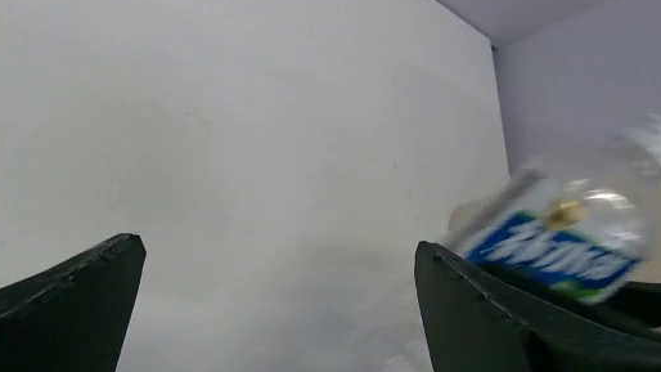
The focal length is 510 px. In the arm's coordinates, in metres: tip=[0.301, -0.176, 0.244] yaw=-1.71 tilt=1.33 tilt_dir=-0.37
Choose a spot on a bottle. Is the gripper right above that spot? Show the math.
Bottle: pixel (554, 243)
Where the gripper would land: (34, 314)
Error right in the image ≈ 0.144 m
Error up in the image ≈ 0.023 m
Image right, in the arm's axes = (cos(yaw), sin(yaw)) = (cos(-1.71), sin(-1.71)) = (-0.139, -0.990)
Image up, in the arm's axes = (-sin(yaw), cos(yaw)) = (0.990, -0.139)
Move = error right × image right + error up × image up = 0.144 × (-0.139, -0.990) + 0.023 × (0.990, -0.139) = (0.003, -0.146) m
Goal = tip + move = (0.301, -0.176) + (0.003, -0.146) = (0.304, -0.322) m
Length of the move = √(0.003² + (-0.146)²) = 0.146 m
Lined up (within 0.02 m)? 0.146 ≥ 0.02, so no
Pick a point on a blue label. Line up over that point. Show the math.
Blue label: pixel (571, 265)
Where the gripper would land: (34, 314)
Error right in the image ≈ 0.154 m
Error up in the image ≈ 0.015 m
Image right, in the arm's axes = (cos(yaw), sin(yaw)) = (cos(-1.71), sin(-1.71)) = (-0.139, -0.990)
Image up, in the arm's axes = (-sin(yaw), cos(yaw)) = (0.990, -0.139)
Move = error right × image right + error up × image up = 0.154 × (-0.139, -0.990) + 0.015 × (0.990, -0.139) = (-0.007, -0.155) m
Goal = tip + move = (0.301, -0.176) + (-0.007, -0.155) = (0.294, -0.331) m
Length of the move = √((-0.007)² + (-0.155)²) = 0.155 m
Already lined up (within 0.02 m)? 0.155 ≥ 0.02, so no
